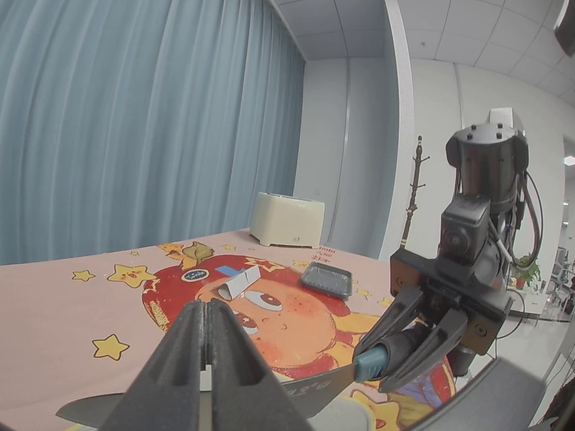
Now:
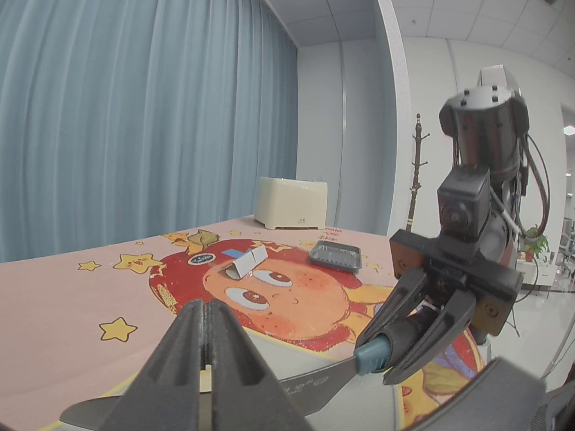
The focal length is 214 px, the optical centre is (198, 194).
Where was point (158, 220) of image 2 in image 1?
[153, 226]
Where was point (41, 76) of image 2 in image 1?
[47, 72]
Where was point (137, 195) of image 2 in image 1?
[134, 198]
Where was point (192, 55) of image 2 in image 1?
[200, 62]
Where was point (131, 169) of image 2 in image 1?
[130, 172]
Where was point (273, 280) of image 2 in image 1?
[264, 303]
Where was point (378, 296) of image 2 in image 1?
[365, 326]
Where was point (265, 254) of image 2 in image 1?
[258, 274]
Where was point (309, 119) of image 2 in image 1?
[311, 133]
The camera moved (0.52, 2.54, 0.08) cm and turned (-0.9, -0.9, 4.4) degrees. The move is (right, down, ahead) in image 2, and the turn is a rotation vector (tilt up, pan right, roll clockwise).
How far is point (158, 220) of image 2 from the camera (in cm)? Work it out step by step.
In image 1: (153, 226)
Lens distortion: small
With the camera's turn undone = (153, 226) rotated by (0.9, 0.9, -4.4) degrees = (159, 226)
Parallax in y = 226 - 220 = 6 px, too small to triangulate
Depth by eye ≈ 110.9 cm
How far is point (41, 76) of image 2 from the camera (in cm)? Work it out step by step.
In image 1: (47, 72)
Lens distortion: too large to triangulate
Depth by eye ≈ 63.9 cm
